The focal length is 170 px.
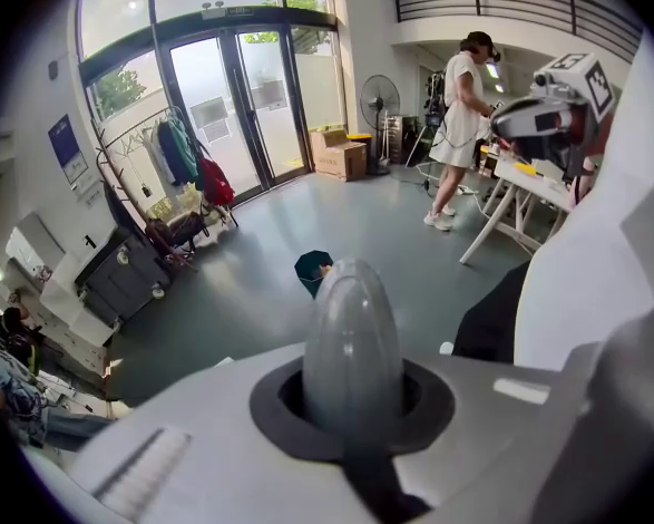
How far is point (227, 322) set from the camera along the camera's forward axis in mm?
1094

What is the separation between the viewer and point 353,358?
2.72 inches

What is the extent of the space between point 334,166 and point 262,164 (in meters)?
1.062

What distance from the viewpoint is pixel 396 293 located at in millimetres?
1030

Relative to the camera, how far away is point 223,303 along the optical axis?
1.211 meters

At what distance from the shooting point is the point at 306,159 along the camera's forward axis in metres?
2.528

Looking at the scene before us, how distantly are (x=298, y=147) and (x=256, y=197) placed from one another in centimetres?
103.1

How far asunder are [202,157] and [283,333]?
75.58 inches

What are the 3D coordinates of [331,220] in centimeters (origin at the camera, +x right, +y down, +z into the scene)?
(4.3, -42.6, 167.3)

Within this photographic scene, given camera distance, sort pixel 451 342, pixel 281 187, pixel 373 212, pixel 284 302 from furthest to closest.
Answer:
pixel 281 187
pixel 373 212
pixel 284 302
pixel 451 342

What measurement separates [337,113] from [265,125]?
133.0 cm

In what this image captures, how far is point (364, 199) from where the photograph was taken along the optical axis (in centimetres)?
186.8

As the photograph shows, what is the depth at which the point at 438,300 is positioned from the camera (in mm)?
931

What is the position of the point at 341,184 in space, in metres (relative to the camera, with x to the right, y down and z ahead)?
(0.194, -1.092, 2.216)

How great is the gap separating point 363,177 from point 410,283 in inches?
74.27

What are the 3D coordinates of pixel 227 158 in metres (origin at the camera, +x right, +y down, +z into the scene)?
(-1.334, -1.344, 1.846)

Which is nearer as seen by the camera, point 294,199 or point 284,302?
point 284,302

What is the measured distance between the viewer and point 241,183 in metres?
2.148

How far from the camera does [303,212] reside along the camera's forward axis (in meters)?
1.859

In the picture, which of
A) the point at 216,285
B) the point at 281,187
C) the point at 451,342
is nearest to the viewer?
the point at 451,342

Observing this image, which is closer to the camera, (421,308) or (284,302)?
(421,308)

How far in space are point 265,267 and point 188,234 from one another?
1141 millimetres

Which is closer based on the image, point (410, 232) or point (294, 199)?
point (410, 232)
